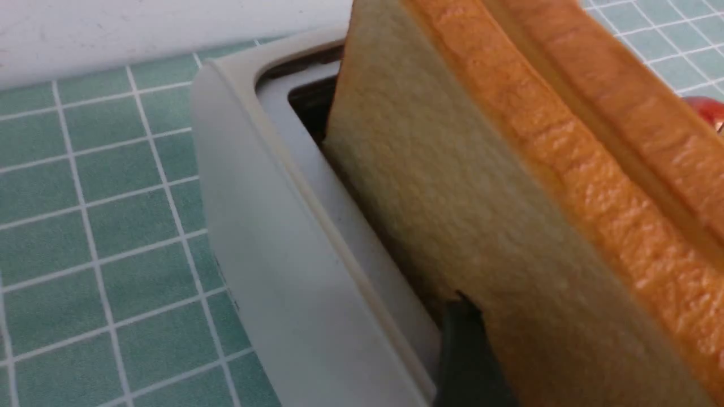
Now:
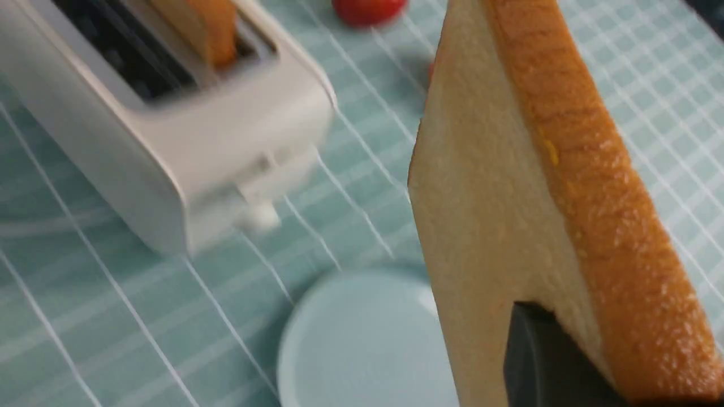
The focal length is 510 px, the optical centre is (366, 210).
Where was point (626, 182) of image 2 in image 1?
moved
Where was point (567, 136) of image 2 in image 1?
moved
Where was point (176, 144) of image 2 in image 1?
out of view
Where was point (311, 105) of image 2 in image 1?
out of view
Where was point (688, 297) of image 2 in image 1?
moved
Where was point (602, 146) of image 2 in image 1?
moved
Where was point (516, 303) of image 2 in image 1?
on the gripper
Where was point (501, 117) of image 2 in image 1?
moved
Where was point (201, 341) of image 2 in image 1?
out of view
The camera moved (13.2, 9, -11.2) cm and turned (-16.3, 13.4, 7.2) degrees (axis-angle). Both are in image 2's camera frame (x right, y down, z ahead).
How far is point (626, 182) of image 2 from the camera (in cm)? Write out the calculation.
Same point in image 1: it moved, so can't triangulate
Depth by eye ≈ 9.3 cm
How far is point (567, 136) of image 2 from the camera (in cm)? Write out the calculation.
Same point in image 1: it moved, so can't triangulate
Depth by eye ≈ 9.8 cm
